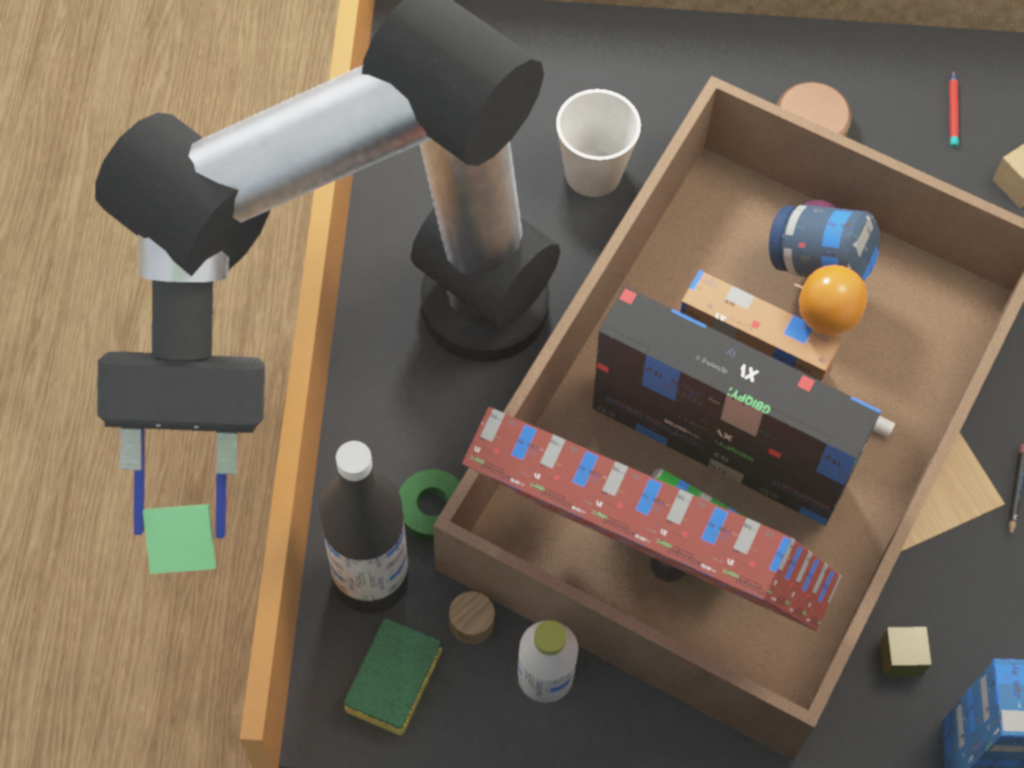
point x=315, y=546 depth (from camera): 185 cm
the cube at x=905, y=651 distance from lens: 177 cm
the sponge at x=393, y=676 depth (from camera): 176 cm
the bottle at x=364, y=533 camera depth: 164 cm
the box at x=729, y=405 range from camera: 173 cm
farther from lens, point x=746, y=106 or point x=198, y=665: point x=198, y=665
lens-to-point x=642, y=154 distance: 207 cm
